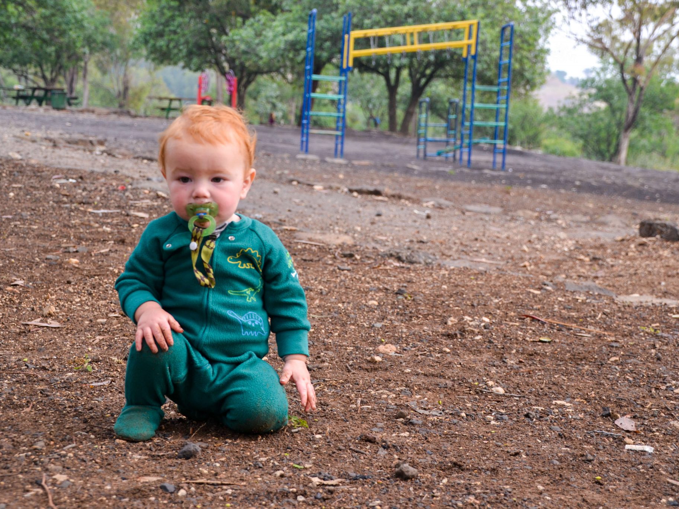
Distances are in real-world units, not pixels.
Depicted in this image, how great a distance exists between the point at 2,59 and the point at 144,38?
615 inches

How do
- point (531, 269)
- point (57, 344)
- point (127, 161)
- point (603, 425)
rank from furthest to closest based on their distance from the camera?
point (127, 161) > point (531, 269) > point (57, 344) > point (603, 425)

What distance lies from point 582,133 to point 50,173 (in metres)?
39.4

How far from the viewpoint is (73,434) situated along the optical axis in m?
1.94

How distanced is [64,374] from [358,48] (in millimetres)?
23330

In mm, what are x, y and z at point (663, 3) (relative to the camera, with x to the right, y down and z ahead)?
(11245, -8710, 23339)

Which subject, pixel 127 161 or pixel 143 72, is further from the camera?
pixel 143 72

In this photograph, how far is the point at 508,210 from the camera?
821cm

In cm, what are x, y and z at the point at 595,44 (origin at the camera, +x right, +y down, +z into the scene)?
(956, -786, 2510)

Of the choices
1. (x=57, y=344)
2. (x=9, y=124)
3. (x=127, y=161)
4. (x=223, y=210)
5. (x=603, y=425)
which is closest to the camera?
(x=223, y=210)

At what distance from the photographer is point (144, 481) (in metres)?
1.67

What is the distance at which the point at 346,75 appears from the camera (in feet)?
42.8

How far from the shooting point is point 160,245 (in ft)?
6.66

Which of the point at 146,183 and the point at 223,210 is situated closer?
the point at 223,210

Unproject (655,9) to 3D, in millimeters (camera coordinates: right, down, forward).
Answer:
(11082, -8601, 23574)

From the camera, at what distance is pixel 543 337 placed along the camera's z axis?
3.48 meters

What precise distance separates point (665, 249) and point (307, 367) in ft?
15.2

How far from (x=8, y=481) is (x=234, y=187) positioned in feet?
3.16

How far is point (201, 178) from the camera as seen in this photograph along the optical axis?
196 cm

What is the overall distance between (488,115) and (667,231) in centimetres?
3690

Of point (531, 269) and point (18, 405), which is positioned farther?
point (531, 269)

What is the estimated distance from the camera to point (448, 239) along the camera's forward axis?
6077mm

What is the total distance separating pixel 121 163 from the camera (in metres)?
7.53
